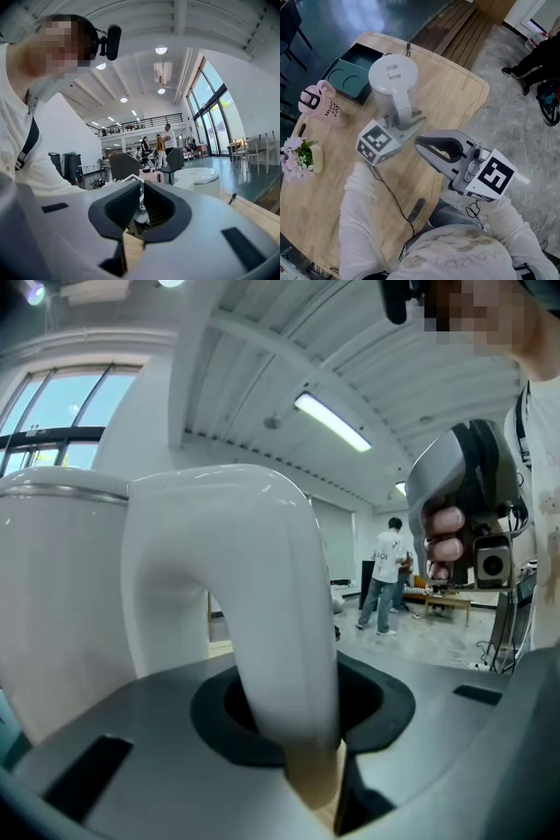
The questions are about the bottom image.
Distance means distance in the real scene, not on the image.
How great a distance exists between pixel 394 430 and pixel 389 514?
11.195ft

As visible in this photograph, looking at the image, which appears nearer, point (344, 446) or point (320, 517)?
point (344, 446)

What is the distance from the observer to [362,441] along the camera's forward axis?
176.2 centimetres

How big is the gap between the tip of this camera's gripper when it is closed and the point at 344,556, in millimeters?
4932

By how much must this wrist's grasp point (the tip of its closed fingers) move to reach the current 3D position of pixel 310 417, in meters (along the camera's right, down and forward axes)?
(0.375, -2.067, 1.788)

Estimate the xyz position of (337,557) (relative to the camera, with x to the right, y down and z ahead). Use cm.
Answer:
(161.6, -7.8, 448.6)

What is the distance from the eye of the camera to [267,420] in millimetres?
1630

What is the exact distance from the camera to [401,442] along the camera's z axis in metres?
1.942

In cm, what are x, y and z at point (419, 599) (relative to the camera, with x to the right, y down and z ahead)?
(331.9, 94.1, 314.3)

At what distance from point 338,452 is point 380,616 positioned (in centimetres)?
288.4

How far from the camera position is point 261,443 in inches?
102.04

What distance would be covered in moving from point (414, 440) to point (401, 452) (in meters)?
0.312

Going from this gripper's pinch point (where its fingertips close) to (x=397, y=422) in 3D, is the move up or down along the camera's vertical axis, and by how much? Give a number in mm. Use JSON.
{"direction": "up", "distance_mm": 1999}

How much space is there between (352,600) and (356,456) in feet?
11.008

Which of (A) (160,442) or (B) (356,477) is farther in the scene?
(B) (356,477)

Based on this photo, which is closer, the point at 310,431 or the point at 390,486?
the point at 310,431

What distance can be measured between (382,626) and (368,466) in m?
3.029

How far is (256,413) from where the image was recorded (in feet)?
6.130

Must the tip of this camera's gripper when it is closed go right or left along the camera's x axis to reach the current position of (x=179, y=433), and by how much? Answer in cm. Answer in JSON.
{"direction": "left", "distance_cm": 152.6}

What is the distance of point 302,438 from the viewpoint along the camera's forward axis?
7.730ft

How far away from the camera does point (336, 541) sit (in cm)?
442.8

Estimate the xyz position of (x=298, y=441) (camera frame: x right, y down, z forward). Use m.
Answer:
(0.279, -2.025, 2.453)

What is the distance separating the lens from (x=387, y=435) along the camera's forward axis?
1.810m

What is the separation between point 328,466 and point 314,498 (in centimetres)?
91.5

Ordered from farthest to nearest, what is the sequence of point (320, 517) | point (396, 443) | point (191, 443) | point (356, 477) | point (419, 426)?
point (320, 517) > point (356, 477) > point (191, 443) > point (396, 443) > point (419, 426)

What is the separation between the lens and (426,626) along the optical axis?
6.738 ft

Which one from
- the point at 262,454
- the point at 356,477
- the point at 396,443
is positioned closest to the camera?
the point at 396,443
